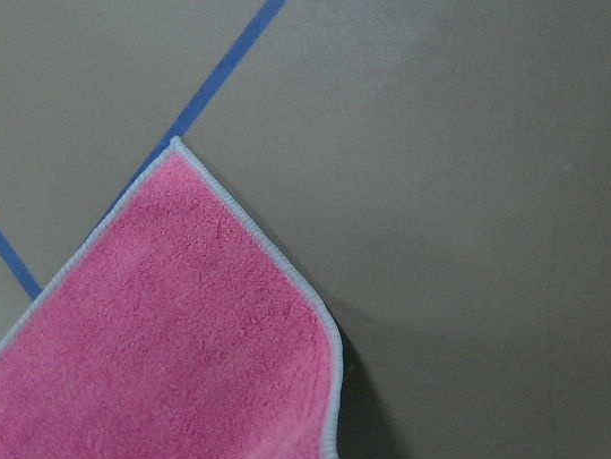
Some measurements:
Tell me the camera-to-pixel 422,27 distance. 9.9 in.
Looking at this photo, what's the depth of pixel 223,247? 10.9 in.
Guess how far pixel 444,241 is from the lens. 9.4 in.
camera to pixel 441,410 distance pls 9.2 in.
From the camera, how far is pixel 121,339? 11.5 in.
